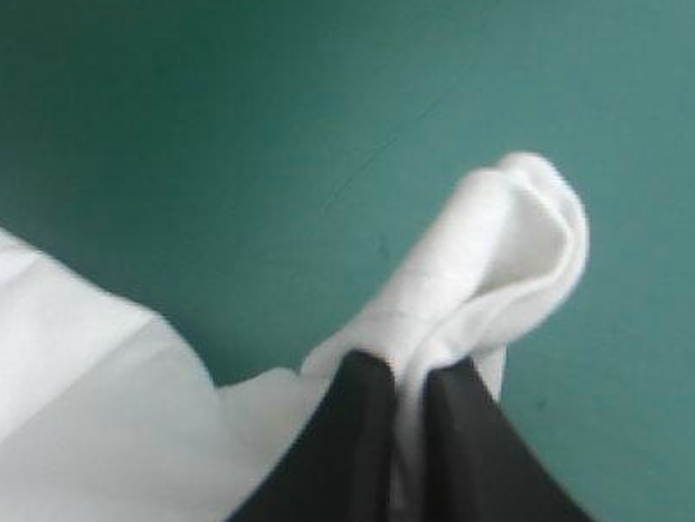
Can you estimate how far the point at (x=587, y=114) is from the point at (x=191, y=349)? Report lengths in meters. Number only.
0.168
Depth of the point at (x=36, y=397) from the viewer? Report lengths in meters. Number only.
0.288
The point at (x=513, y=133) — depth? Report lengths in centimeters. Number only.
31.2
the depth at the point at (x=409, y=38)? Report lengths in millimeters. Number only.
321
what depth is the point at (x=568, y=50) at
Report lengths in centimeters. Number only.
31.7
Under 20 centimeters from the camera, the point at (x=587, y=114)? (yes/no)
No
